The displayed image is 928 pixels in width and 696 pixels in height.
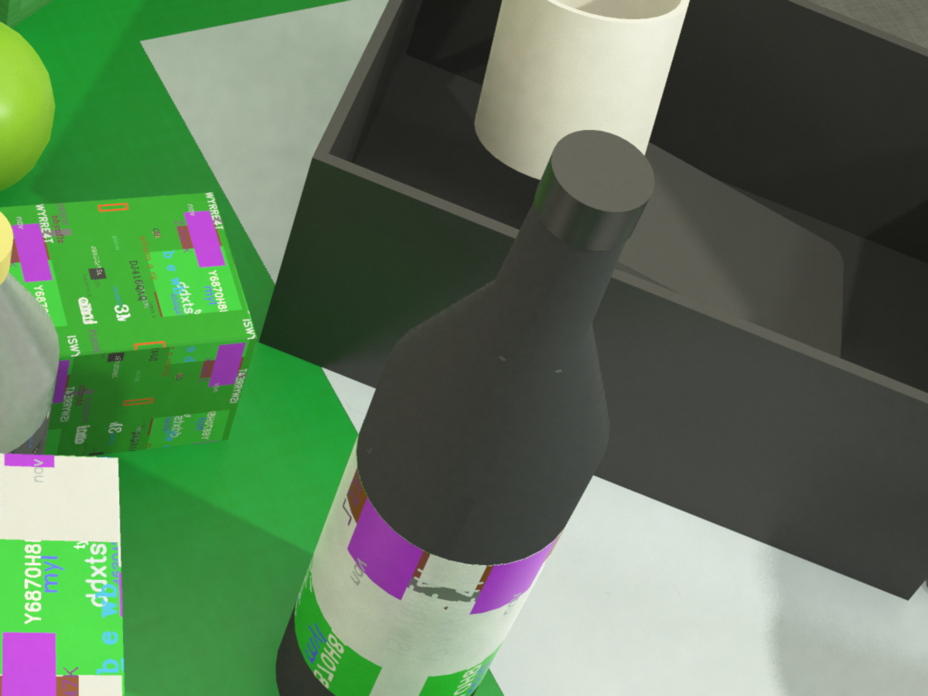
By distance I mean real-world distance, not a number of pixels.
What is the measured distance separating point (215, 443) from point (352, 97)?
0.153 metres

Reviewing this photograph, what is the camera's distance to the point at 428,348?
646 millimetres

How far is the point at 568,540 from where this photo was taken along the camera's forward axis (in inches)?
34.38

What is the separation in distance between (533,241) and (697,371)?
0.819 feet

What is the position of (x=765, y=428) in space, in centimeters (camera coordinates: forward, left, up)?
(84.3, -12.1, -3.2)

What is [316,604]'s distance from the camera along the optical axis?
0.741m

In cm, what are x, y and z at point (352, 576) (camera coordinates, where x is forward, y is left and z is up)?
(70.8, 3.8, -7.7)

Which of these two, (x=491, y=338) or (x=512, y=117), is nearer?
(x=491, y=338)

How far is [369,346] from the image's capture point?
2.872 ft

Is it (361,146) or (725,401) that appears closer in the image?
(725,401)

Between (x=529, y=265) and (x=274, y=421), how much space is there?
0.295m

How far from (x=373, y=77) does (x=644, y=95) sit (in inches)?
4.53

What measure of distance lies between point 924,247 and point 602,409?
404 millimetres

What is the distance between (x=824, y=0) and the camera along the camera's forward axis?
2.164 m

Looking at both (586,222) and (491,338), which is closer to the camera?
(586,222)

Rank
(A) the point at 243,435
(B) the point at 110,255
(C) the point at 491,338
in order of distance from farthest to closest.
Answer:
(A) the point at 243,435
(B) the point at 110,255
(C) the point at 491,338

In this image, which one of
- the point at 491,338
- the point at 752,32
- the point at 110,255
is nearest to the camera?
the point at 491,338

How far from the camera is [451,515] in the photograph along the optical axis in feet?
2.145

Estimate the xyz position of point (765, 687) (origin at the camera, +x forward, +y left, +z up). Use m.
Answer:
(0.854, -0.123, -0.138)

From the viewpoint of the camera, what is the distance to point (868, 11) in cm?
217.1

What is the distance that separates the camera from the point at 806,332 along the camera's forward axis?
93.9 cm

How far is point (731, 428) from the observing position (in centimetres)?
84.9
